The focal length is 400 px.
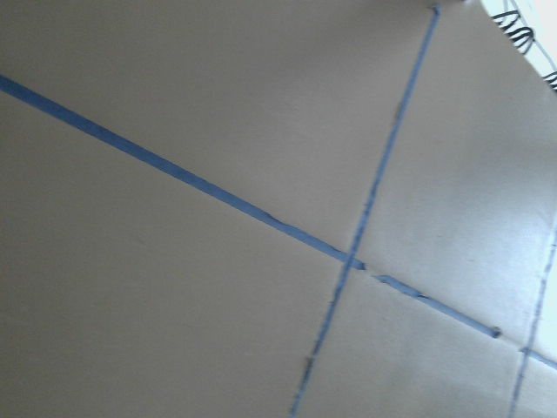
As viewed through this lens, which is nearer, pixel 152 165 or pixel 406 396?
pixel 152 165

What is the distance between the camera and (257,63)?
1.244ft

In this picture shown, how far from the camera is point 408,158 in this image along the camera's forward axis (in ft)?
1.579

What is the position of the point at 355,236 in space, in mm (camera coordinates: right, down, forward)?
(83, 27, 438)

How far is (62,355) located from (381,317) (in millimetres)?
318

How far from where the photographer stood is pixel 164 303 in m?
0.332

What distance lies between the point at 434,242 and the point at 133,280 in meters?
0.360

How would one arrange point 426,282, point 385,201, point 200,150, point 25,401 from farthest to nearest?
point 426,282, point 385,201, point 200,150, point 25,401

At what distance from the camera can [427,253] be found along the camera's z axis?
0.497 metres

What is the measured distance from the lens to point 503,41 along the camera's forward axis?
0.582 metres

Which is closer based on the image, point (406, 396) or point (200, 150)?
point (200, 150)

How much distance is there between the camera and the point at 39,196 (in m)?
0.288

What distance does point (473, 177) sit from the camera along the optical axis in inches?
21.44

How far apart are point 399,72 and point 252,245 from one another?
273 mm

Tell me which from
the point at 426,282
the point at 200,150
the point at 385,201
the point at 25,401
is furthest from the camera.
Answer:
the point at 426,282

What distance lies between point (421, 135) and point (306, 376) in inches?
12.16

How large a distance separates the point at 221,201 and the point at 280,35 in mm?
174

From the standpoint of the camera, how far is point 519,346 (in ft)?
1.976

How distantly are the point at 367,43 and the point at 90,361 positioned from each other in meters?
0.410

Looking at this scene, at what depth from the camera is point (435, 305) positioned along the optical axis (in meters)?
0.504

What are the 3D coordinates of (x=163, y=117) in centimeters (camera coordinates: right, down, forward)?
(-9.5, -7.7, 33.4)

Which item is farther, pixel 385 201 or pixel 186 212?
pixel 385 201

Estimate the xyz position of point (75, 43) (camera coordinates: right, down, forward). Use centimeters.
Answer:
(-15.2, -12.5, 30.1)
